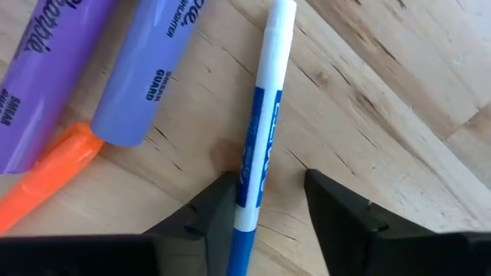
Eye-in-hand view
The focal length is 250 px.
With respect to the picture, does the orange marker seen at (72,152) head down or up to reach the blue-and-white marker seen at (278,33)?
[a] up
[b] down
a

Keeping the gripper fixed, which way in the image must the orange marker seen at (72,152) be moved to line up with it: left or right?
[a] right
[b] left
a

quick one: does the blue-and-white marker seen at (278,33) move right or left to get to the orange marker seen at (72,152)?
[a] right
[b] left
b

